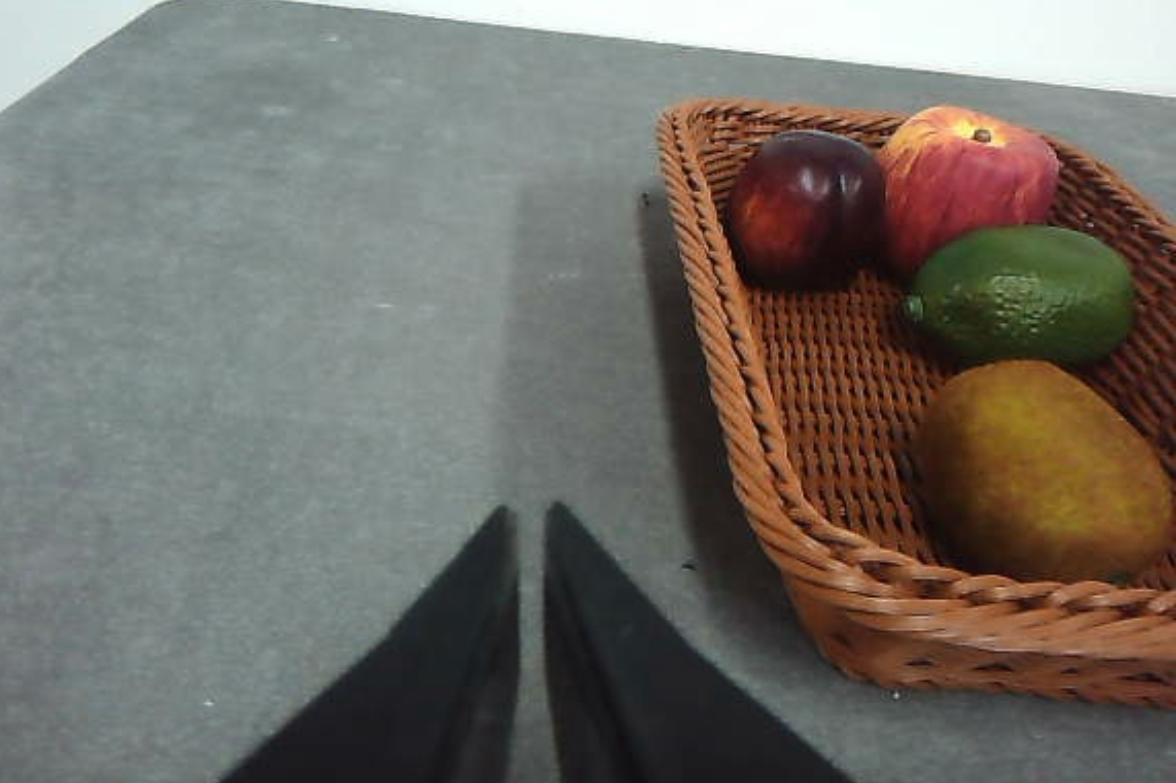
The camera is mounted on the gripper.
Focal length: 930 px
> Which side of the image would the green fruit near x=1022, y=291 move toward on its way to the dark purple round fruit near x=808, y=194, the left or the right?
left
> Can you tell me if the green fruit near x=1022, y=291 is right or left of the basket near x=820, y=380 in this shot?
right
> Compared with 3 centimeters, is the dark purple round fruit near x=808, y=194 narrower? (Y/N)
N
